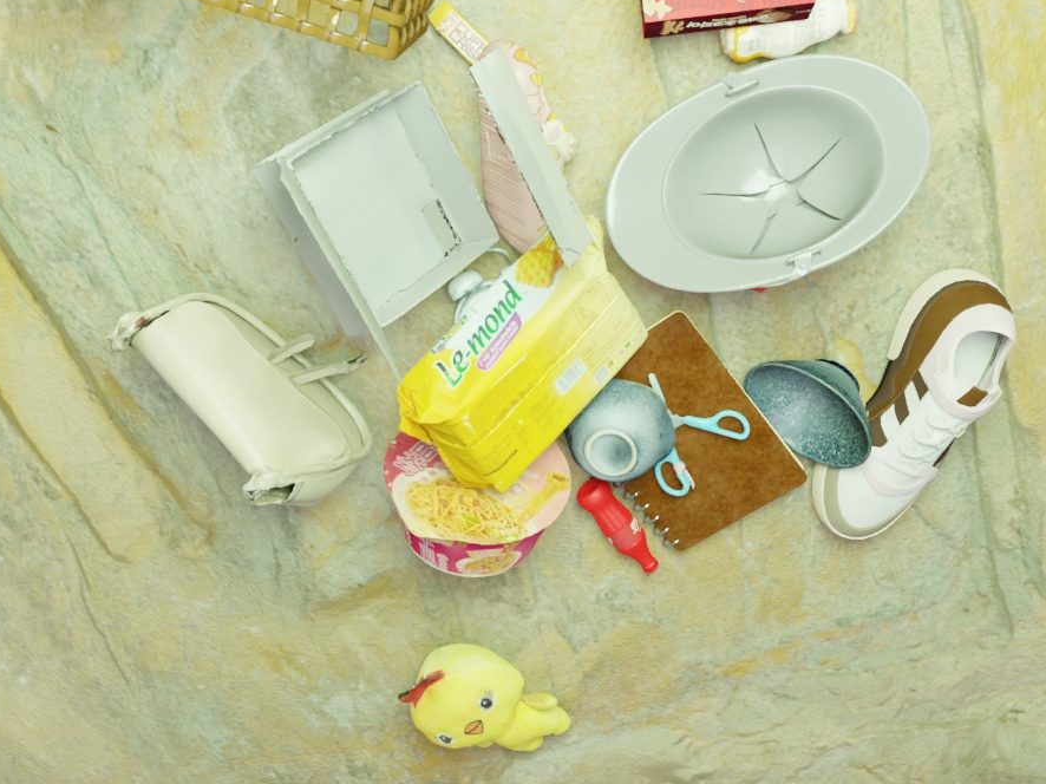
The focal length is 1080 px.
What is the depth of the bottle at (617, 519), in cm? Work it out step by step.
Edges: (584, 482), (656, 570)
Physical span ≈ 11.7 cm
Span in pixels = √((656 - 584)² + (570 - 482)²) = 114 px
Depth = focal length · physical span / span in pixels = 1080 · 11.7 / 114 = 110.8 cm
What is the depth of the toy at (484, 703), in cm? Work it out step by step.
Edges: (399, 699), (558, 700)
Physical span ≈ 17.3 cm
Span in pixels = √((558 - 399)² + (700 - 699)²) = 159 px
Depth = focal length · physical span / span in pixels = 1080 · 17.3 / 159 = 117.5 cm
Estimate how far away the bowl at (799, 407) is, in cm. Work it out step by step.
Edges: (744, 389), (858, 389)
Physical span ≈ 11.0 cm
Span in pixels = 858 - 744 = 114 px
Depth = focal length · physical span / span in pixels = 1080 · 11.0 / 114 = 104.2 cm
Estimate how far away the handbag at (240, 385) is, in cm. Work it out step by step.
Edges: (179, 296), (346, 480)
Physical span ≈ 22.9 cm
Span in pixels = √((346 - 179)² + (480 - 296)²) = 248 px
Depth = focal length · physical span / span in pixels = 1080 · 22.9 / 248 = 99.7 cm
